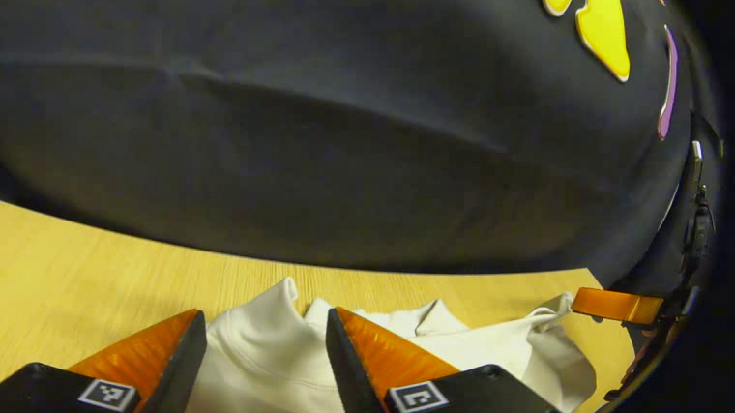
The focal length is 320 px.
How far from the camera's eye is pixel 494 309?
32.1 centimetres

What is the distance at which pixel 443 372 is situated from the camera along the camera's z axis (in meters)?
0.094

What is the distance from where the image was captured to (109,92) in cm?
14.6

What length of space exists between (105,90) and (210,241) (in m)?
0.172

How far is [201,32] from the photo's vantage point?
0.485ft

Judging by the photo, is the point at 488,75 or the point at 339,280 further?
the point at 339,280

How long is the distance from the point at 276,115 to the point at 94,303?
203 millimetres

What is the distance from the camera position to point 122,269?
0.180 meters

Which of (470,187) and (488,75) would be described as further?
(470,187)

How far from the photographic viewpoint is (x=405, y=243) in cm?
31.0

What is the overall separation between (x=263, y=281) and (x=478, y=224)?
0.229m

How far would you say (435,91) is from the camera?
218 millimetres

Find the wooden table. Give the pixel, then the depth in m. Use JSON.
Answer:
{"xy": [66, 290], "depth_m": 0.134}

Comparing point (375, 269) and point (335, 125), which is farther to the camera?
point (375, 269)

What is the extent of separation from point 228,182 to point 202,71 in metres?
0.098

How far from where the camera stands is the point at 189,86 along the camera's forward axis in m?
0.166

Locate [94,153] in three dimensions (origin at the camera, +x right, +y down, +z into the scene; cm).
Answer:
(-20.8, -4.6, 16.7)

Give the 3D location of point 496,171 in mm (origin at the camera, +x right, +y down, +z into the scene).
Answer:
(129, -36, 285)
